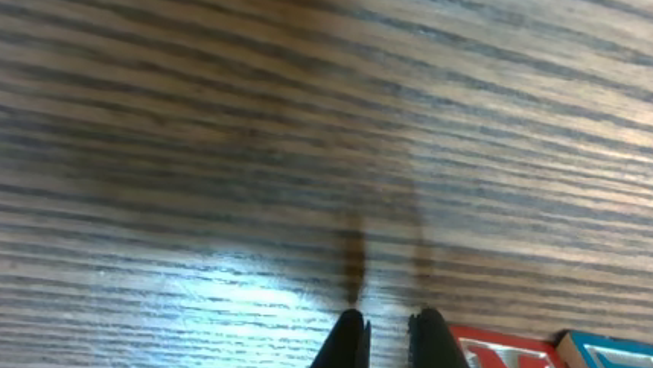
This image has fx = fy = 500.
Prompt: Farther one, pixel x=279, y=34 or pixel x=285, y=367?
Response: pixel x=285, y=367

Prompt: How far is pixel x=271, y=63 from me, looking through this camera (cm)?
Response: 7.7 centimetres

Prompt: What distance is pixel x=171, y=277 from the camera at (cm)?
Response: 9.6 centimetres

